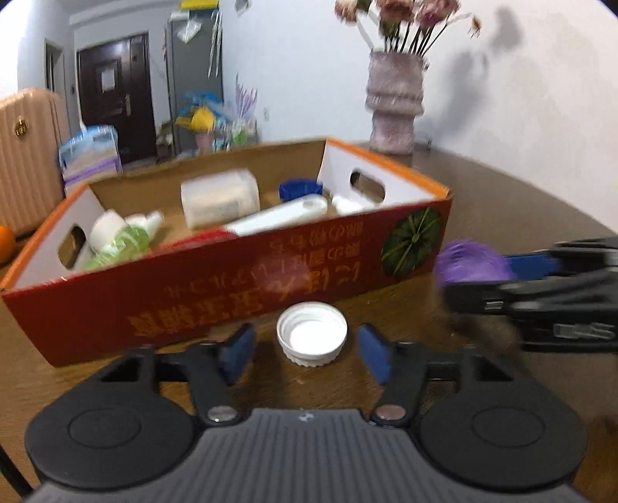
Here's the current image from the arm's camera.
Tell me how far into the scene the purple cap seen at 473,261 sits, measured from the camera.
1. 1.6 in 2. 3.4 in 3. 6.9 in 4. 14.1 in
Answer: 3
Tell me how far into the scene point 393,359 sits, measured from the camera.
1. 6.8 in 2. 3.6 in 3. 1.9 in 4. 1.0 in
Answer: 2
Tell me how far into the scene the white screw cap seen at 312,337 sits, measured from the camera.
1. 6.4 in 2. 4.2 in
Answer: 1
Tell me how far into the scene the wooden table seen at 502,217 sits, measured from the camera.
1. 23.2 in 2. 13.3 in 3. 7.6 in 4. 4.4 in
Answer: 2
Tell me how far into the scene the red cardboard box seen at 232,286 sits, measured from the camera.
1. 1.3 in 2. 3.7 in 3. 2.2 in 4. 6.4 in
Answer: 4
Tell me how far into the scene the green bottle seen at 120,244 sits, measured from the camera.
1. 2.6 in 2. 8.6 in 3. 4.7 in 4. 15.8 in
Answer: 2
